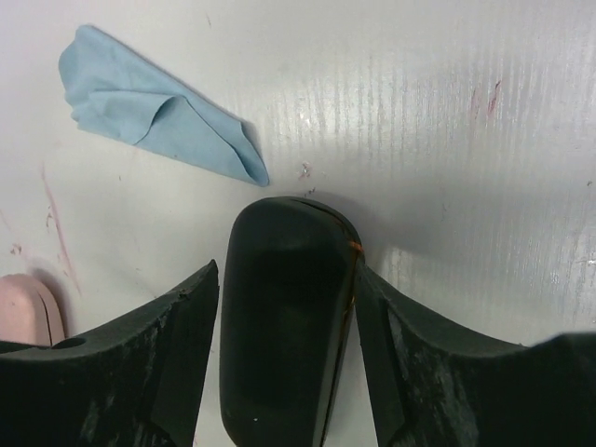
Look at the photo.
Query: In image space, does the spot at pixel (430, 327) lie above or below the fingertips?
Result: below
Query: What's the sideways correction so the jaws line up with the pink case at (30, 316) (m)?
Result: 0.222 metres left
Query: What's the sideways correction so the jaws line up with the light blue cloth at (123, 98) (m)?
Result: 0.097 metres left
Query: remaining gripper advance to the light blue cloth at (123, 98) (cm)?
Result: 11.5 centimetres
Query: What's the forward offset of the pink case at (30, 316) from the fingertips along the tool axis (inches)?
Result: 2.3 inches
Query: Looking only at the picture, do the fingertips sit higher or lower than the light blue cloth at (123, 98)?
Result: lower
